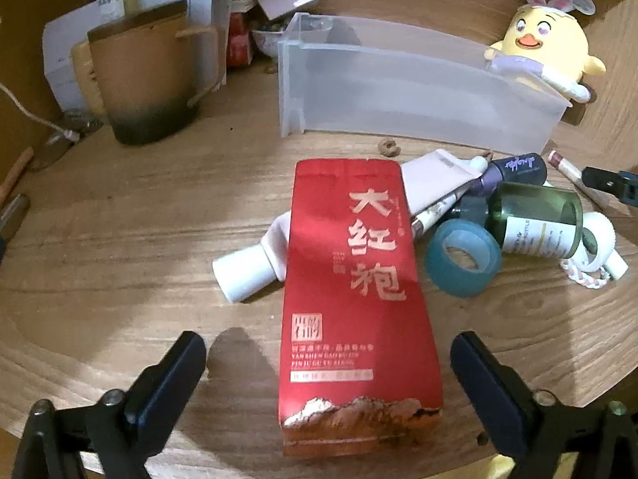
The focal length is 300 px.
Question: Check whether the width of the red tea packet is under 2.2 centimeters. True or false?
Answer: False.

Question: Tell me how far it is between the red tea packet located at <359, 366> and the brown mug located at <142, 55>. In cm, please. Leave out the unit.
Answer: 24.2

Question: Tell me which of the red tea packet and the brown mug sits nearer to the lens.
Answer: red tea packet

